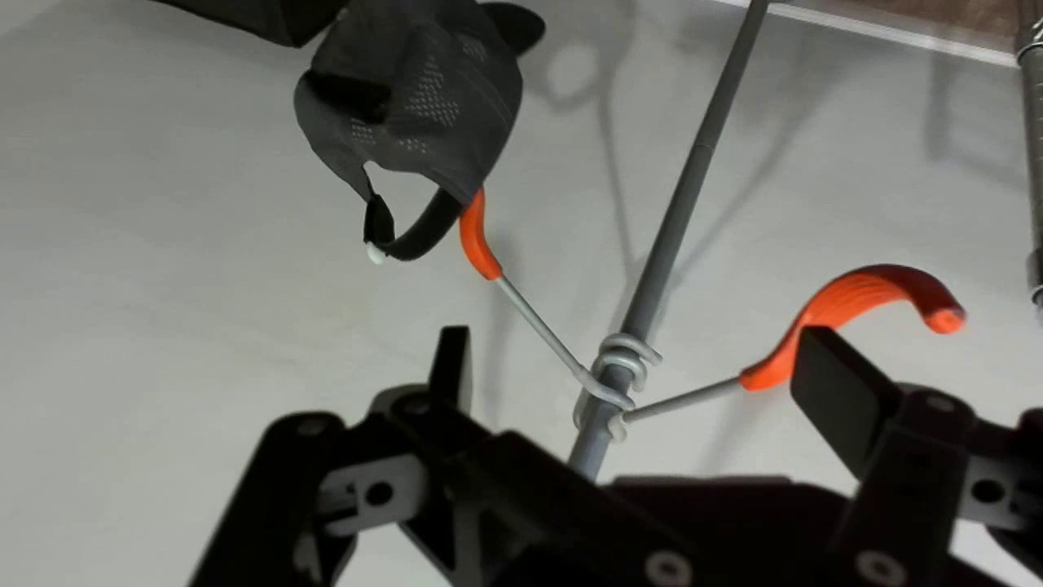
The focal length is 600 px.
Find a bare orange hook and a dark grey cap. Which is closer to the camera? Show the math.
Bare orange hook: at (871, 287), depth ≈ 28.6 cm
Dark grey cap: at (424, 107), depth ≈ 31.9 cm
Compare the depths: 28.6 < 31.9
Closer: bare orange hook
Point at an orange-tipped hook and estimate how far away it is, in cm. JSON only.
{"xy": [474, 236], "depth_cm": 38.5}
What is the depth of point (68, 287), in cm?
78.6
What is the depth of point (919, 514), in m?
0.08
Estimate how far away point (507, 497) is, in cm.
8.4
